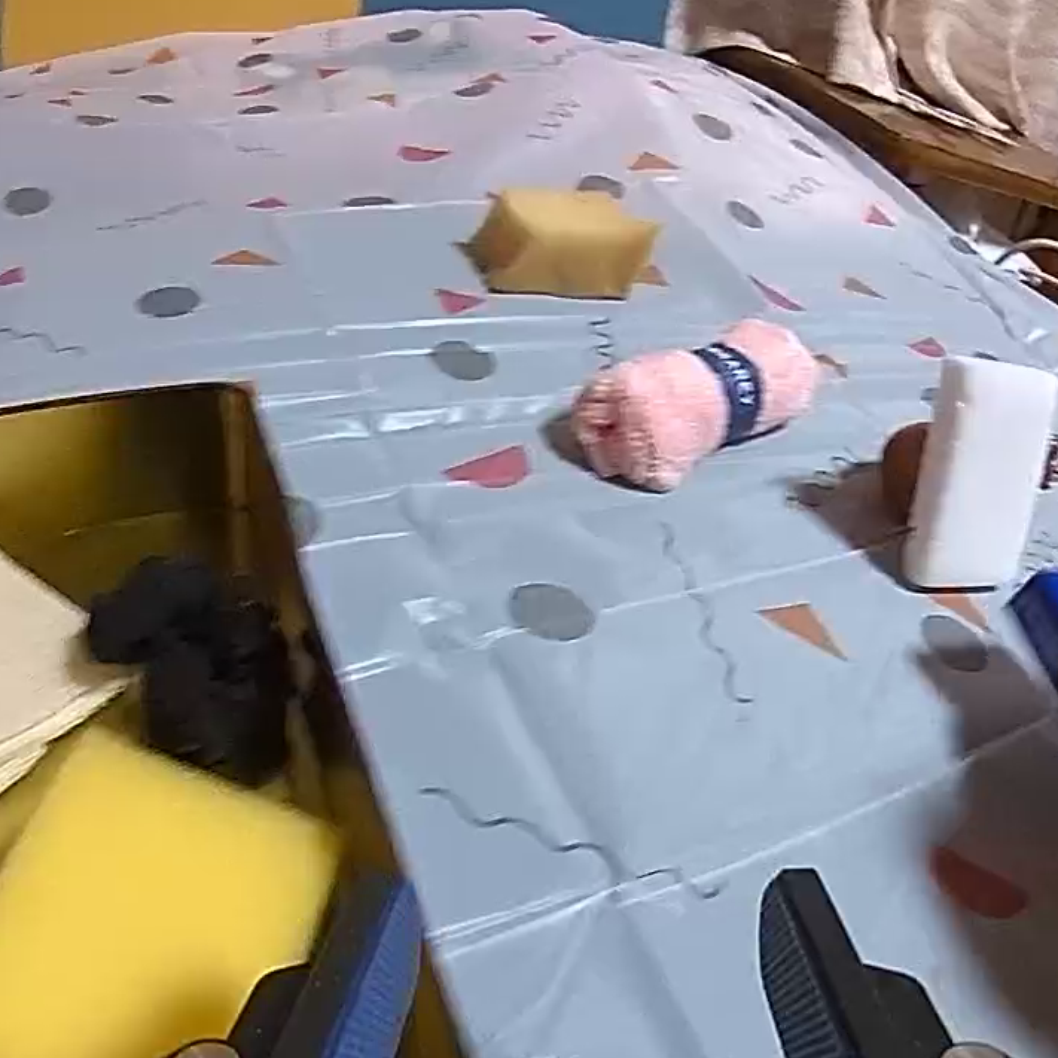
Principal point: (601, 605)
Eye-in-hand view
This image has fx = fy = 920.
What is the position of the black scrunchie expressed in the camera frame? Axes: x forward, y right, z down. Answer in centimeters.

(22.0, -10.0, 0.5)

